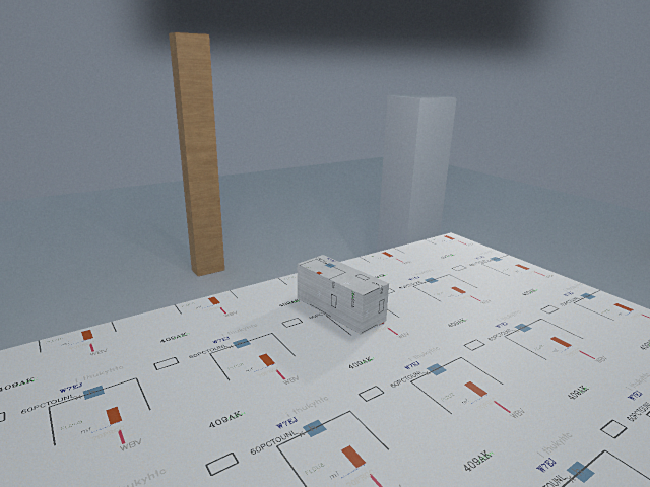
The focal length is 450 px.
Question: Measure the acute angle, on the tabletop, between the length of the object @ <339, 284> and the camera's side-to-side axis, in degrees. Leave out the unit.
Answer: 47

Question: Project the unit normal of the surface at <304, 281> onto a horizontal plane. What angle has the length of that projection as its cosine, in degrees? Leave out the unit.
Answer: 0

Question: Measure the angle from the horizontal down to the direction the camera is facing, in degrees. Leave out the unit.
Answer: 22

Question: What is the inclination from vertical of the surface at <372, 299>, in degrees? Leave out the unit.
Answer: 0

